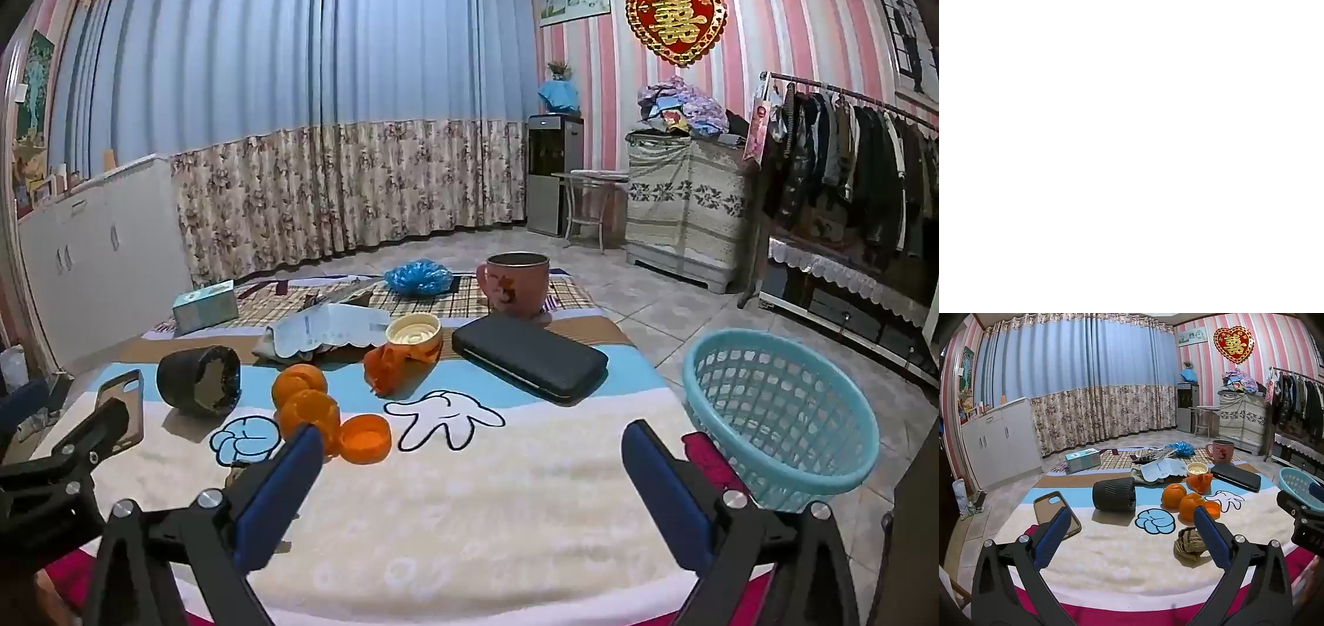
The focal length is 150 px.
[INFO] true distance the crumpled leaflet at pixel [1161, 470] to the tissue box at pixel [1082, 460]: 249mm.
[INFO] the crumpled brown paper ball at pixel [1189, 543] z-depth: 163mm.
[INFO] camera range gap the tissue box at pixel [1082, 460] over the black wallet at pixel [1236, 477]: 129mm.
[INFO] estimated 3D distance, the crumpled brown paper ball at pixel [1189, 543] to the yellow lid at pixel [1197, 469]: 270mm.
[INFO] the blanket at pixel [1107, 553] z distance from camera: 191mm.
